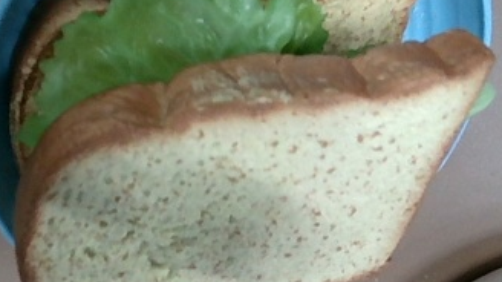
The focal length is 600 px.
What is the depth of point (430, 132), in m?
0.174
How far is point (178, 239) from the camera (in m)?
0.171
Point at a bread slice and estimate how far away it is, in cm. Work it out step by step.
Position in the image: (262, 178)
Edge pixels: (16, 241), (460, 124)
Apparent size = √((460 − 16)² + (241 − 124)²) = 459 px
Actual size ≈ 13.2 cm
Depth = focal length × actual size ÷ apparent size = 600 × 13.2 ÷ 459 = 17.3 cm
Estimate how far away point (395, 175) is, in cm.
18.1
